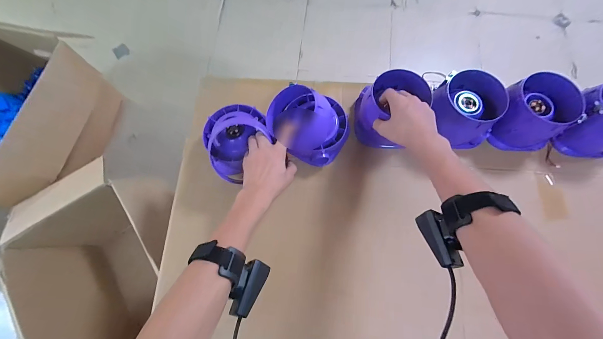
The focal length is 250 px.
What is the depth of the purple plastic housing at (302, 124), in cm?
50.1
